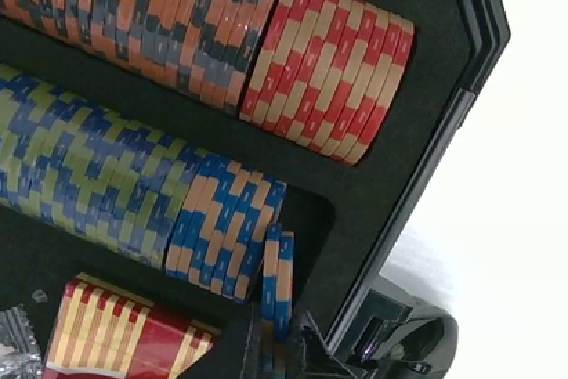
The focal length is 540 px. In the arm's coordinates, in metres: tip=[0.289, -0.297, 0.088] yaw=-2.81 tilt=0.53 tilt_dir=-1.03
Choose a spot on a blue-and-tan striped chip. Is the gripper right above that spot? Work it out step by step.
Blue-and-tan striped chip: at (272, 266)
Going straight down, the gripper lands at: (297, 242)
Offset right in the image ~ 0.002 m
Offset up in the image ~ 0.021 m (measured parallel to the ground, though from here the point appears below the landing spot)
Image right, in the arm's axes = (cos(yaw), sin(yaw)) = (cos(-2.81), sin(-2.81)) = (-0.946, -0.326)
Image up, in the arm's axes = (-sin(yaw), cos(yaw)) = (0.326, -0.946)
Move = offset right * image right + offset up * image up = 0.002 * (-0.946, -0.326) + 0.021 * (0.326, -0.946) = (0.005, -0.021) m
New position = tip + move = (0.289, -0.297) + (0.005, -0.021) = (0.294, -0.318) m
Distance to move = sqrt(0.005**2 + (-0.021)**2) = 0.022 m
Lined up (within 0.02 m)? 0.022 >= 0.02, so no
